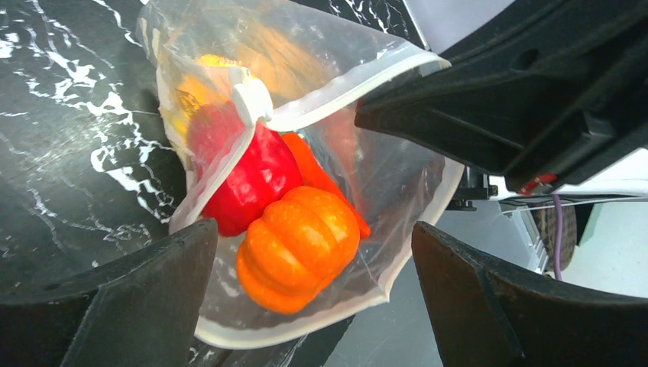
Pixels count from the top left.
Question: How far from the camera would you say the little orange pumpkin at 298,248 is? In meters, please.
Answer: 0.179m

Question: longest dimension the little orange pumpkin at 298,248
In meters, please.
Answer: 0.076m

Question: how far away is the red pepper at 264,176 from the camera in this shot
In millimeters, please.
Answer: 202mm

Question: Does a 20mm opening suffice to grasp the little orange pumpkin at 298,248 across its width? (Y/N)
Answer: N

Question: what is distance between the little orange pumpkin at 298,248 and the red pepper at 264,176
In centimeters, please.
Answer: 5.1cm

